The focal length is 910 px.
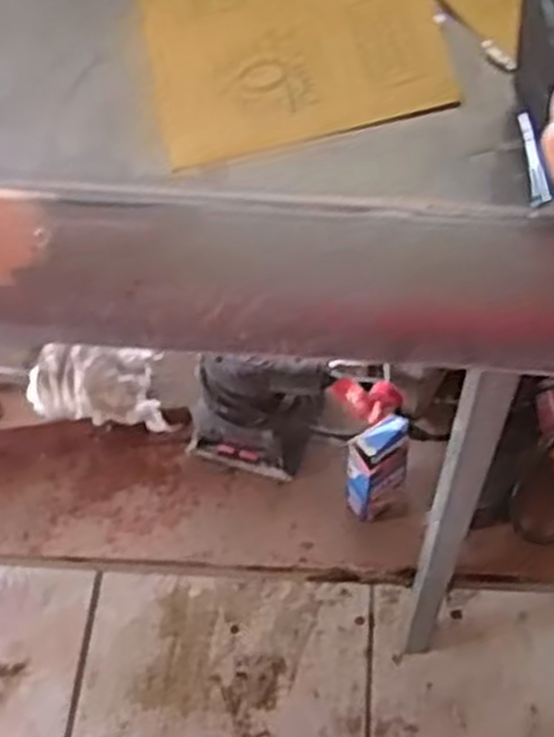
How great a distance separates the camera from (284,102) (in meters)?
0.441

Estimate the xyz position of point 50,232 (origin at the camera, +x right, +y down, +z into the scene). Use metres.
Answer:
(-0.100, -0.060, 0.408)

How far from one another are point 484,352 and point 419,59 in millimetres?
147

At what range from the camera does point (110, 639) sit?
0.950 m

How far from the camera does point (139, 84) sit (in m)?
0.454

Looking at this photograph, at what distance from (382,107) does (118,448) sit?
0.552m

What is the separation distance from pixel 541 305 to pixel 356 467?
39.2 cm

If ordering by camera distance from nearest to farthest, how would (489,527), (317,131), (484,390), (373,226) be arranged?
(373,226) < (317,131) < (484,390) < (489,527)

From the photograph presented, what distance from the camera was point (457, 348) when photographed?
1.328 ft

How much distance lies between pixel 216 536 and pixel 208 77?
0.500 metres

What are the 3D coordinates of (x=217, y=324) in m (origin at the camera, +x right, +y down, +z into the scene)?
(-0.026, -0.019, 0.408)

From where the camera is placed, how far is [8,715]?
91.0 cm

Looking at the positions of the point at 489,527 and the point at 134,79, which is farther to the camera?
the point at 489,527

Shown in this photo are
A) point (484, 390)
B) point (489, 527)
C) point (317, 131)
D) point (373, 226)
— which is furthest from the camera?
point (489, 527)

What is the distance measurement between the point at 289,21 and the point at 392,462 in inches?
16.37

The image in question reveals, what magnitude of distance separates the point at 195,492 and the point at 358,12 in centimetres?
53.2

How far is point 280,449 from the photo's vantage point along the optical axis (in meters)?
0.863

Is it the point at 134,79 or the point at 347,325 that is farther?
the point at 134,79

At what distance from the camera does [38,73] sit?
46.7 centimetres

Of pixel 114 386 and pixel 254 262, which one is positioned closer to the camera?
pixel 254 262

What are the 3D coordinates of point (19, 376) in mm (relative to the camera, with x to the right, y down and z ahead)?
(-268, 9, 958)

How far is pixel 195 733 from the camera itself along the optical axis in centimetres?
89.1

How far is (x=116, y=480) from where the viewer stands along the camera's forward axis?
0.890m
